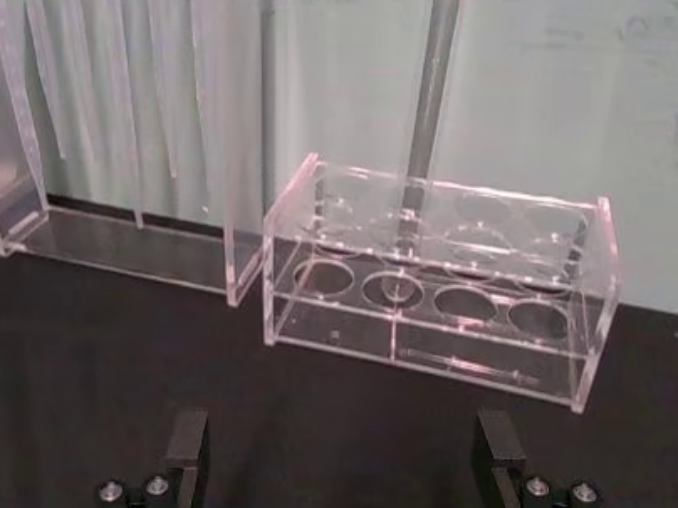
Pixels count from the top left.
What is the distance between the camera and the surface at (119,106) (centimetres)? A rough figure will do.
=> 39 cm.
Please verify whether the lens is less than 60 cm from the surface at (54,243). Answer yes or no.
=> Yes.
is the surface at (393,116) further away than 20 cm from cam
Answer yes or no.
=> Yes.
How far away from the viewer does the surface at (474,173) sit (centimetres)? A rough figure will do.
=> 36 cm.
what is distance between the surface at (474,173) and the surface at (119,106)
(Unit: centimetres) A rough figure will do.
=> 21 cm.
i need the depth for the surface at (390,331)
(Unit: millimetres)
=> 343 mm.
